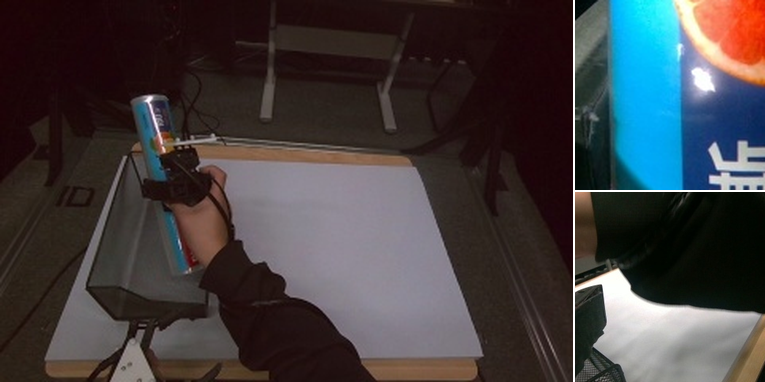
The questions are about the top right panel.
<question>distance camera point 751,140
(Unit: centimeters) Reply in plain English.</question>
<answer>From the lens, point 751,140 is about 5.0 cm away.</answer>
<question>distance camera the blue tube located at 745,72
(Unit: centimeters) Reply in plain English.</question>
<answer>From the lens, the blue tube located at 745,72 is about 4.8 cm away.</answer>
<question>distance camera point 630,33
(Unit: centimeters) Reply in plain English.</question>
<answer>From the lens, point 630,33 is about 5.5 cm away.</answer>
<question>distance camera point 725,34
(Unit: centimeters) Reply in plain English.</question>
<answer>From the lens, point 725,34 is about 4.7 cm away.</answer>
